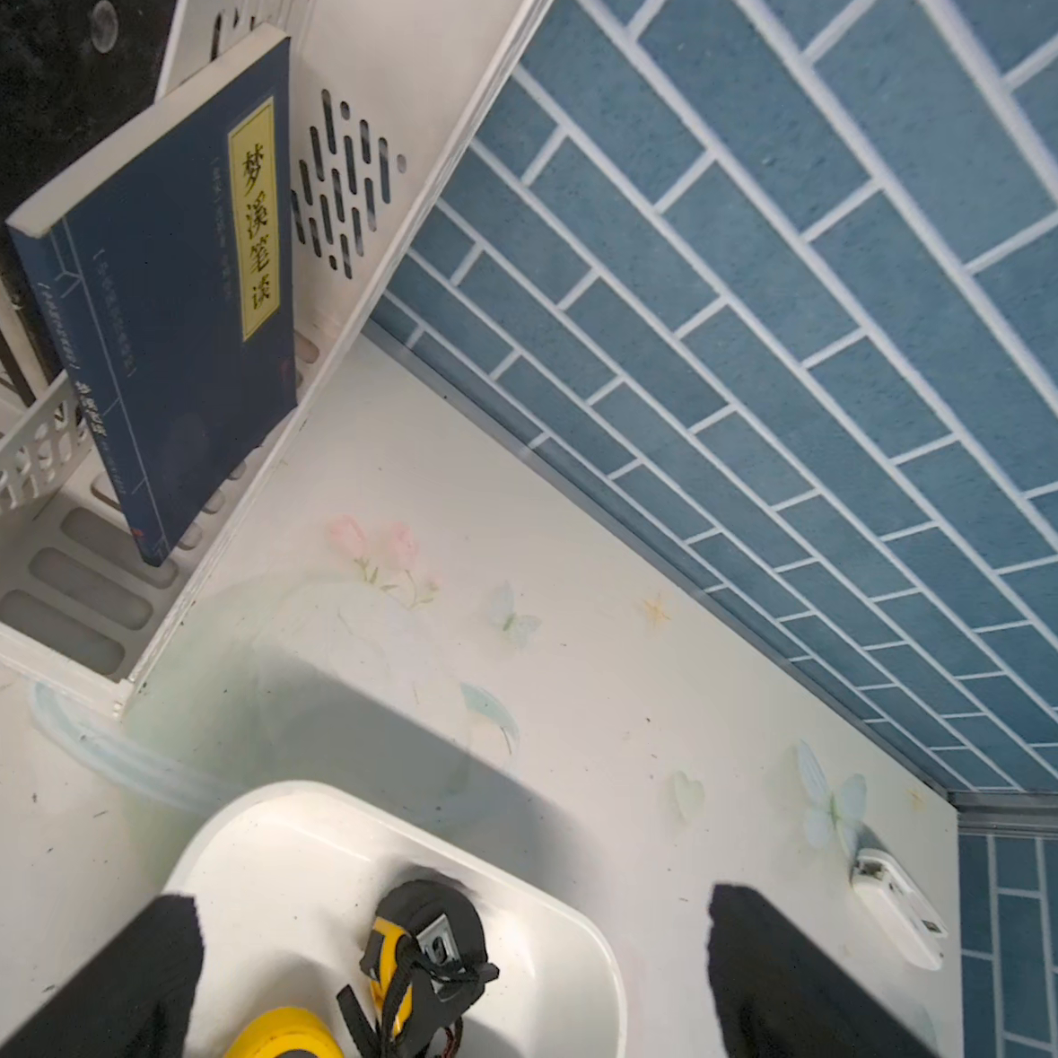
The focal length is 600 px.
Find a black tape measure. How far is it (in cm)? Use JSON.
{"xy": [426, 966], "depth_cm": 30.7}
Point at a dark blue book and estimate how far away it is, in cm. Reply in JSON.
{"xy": [151, 240], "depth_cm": 19.7}
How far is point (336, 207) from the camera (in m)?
0.33
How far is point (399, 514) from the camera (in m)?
0.40
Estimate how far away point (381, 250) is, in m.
0.33
